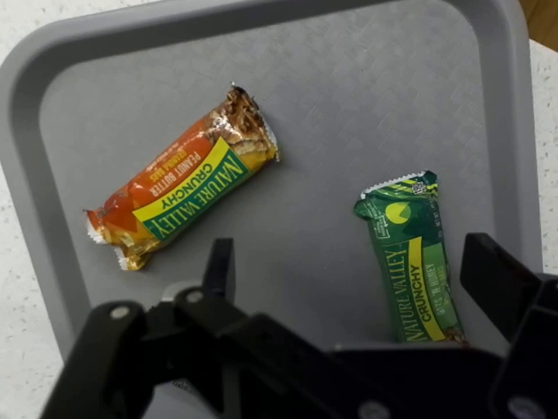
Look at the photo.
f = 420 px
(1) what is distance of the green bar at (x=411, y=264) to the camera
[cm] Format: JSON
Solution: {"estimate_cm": 25.0}
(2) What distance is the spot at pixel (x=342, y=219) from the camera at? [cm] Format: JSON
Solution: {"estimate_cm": 27.0}
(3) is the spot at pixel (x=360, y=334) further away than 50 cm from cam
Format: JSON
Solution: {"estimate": false}
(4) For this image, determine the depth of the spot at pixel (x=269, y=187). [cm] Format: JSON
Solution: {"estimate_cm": 26.4}
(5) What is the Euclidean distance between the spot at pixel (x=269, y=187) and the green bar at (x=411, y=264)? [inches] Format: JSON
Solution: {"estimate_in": 3.8}
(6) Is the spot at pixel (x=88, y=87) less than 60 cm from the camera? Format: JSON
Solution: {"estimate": true}
